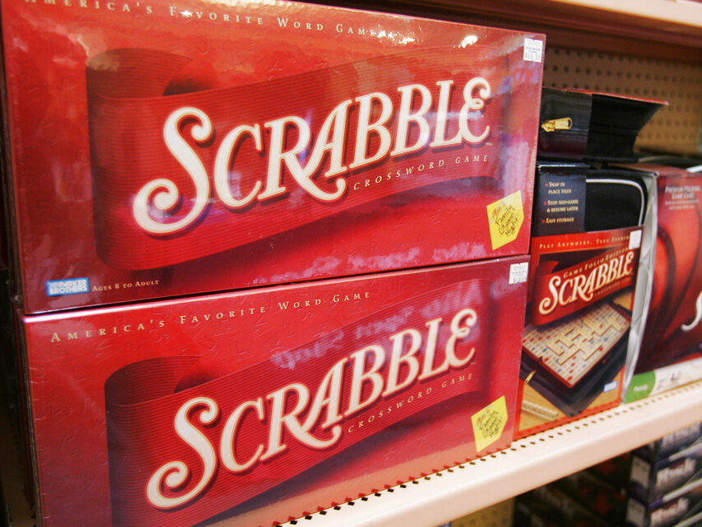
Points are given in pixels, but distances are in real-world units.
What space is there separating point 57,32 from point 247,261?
0.26 metres

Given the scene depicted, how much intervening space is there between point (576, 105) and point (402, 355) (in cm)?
43

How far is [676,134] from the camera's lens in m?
1.42

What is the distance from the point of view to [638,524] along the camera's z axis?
3.34 feet

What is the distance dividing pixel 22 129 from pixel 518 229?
578 mm

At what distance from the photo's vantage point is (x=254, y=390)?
57cm

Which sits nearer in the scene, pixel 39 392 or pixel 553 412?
pixel 39 392

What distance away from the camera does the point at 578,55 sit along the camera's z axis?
46.5 inches

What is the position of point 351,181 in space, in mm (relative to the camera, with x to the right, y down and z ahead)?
(1, -92, 581)

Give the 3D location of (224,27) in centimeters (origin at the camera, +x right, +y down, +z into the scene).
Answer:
(-12, -22, 49)

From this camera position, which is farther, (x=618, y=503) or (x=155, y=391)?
(x=618, y=503)

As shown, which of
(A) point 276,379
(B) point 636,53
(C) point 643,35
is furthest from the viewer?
(B) point 636,53

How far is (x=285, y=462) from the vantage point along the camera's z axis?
1.98 feet

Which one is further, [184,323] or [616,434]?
[616,434]

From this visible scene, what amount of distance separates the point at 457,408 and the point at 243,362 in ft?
1.06

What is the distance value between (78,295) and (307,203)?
0.78 feet

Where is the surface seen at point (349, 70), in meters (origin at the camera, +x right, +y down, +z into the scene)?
(0.00, -0.21, 0.56)

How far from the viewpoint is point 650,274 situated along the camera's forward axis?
0.87m

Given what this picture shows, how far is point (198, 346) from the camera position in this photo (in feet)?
1.74

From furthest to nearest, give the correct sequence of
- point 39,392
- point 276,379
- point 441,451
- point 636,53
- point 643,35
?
point 636,53 > point 643,35 > point 441,451 > point 276,379 > point 39,392

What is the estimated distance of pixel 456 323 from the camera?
69 centimetres

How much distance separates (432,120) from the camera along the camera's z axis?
616 millimetres

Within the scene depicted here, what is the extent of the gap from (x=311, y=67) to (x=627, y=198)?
0.56 m
